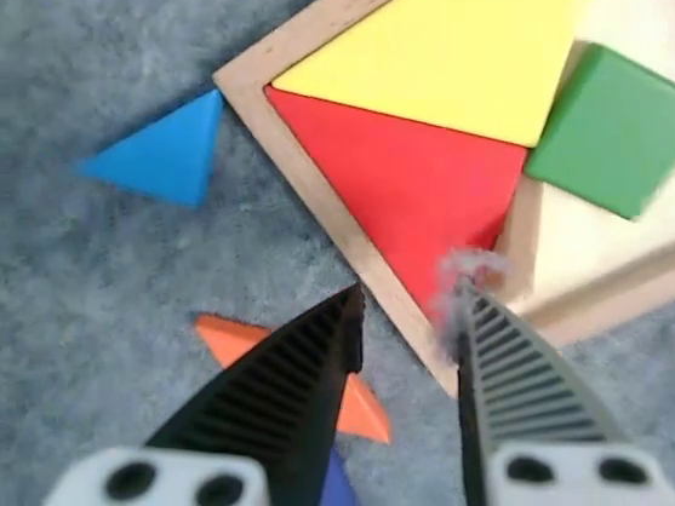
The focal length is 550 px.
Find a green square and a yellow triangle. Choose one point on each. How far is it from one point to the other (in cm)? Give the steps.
Green square: at (623, 124), depth ≈ 13.5 cm
Yellow triangle: at (464, 52), depth ≈ 13.0 cm
Offset in the image plane ≈ 4.3 cm
Depth offset = 13.5 - 13.0 = 0.5 cm
Distance = √(offset in the image plane² + depth offset²) = √(4.3² + 0.5²) = 4.3 cm
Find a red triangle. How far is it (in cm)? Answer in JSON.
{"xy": [427, 190], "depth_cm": 14.6}
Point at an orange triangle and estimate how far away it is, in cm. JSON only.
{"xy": [230, 339], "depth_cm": 17.3}
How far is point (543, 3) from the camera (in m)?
0.124
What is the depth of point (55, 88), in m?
0.151
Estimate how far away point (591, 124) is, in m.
0.135
